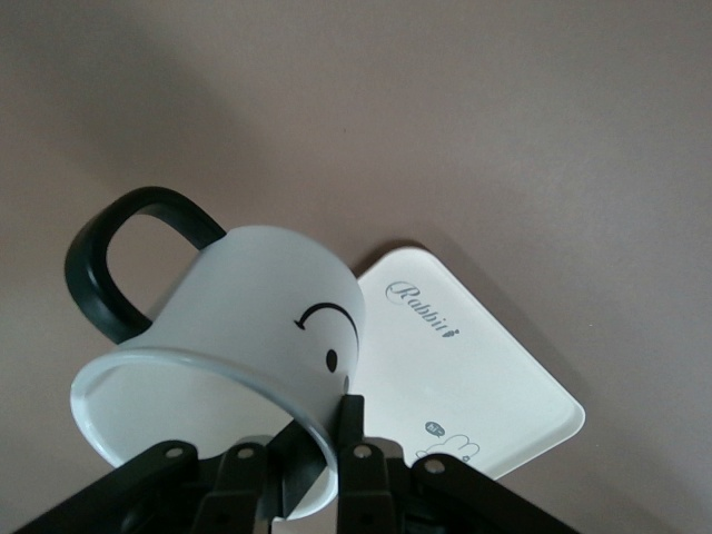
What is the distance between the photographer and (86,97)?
334 mm

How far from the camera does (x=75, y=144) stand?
350mm

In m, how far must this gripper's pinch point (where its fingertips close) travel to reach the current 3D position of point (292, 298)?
0.06

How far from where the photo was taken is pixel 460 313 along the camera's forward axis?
1.356ft

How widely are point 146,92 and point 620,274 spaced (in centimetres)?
43.6

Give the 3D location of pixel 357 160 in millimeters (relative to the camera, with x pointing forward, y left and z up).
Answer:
(355, 2, 91)

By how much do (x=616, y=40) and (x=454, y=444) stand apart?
0.42m

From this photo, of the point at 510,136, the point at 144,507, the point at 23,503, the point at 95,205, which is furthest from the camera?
the point at 23,503

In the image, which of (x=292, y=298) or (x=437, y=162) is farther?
(x=437, y=162)

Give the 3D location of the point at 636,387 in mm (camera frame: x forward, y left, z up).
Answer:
(456, -296, -124)

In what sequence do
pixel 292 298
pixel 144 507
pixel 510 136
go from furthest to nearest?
pixel 510 136
pixel 292 298
pixel 144 507

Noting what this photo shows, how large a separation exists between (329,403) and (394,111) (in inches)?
10.36

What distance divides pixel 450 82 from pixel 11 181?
373mm

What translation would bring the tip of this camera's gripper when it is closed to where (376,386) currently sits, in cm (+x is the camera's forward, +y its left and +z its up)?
(29.2, -2.8, -5.9)

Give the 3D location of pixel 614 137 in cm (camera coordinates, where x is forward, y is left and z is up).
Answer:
(34.4, -20.5, 10.8)

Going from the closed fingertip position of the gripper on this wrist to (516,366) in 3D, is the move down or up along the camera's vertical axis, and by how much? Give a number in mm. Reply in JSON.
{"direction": "down", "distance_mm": 35}

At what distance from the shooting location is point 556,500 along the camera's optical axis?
0.54 meters

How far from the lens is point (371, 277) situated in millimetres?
395

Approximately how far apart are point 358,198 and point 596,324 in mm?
266

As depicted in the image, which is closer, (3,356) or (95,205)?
(95,205)

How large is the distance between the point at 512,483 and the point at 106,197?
0.54 metres

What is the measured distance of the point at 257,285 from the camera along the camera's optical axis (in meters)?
0.16

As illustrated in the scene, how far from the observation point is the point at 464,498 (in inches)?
3.85

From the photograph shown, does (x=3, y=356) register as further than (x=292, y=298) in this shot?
Yes

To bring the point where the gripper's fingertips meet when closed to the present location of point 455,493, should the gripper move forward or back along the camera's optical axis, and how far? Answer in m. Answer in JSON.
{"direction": "back", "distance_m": 0.065}

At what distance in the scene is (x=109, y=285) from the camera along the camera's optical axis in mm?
126

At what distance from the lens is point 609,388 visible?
0.46 meters
